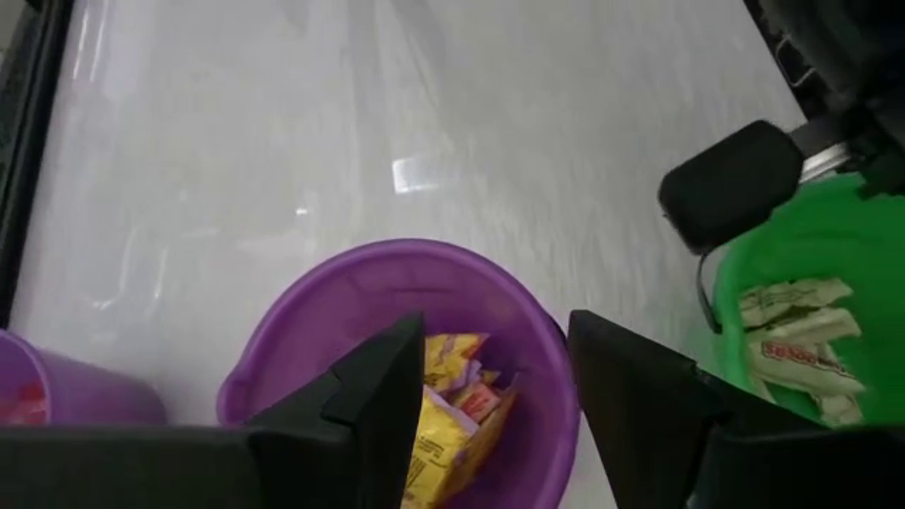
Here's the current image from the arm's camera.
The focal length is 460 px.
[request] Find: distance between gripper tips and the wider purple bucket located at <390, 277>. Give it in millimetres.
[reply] Approx. 158 mm.
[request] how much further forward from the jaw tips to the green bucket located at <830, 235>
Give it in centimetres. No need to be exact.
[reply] Approx. 15 cm.
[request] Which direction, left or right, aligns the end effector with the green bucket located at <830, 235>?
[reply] Right.
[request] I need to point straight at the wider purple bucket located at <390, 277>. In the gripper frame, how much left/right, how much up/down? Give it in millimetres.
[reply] 48 mm to the left, 43 mm down.
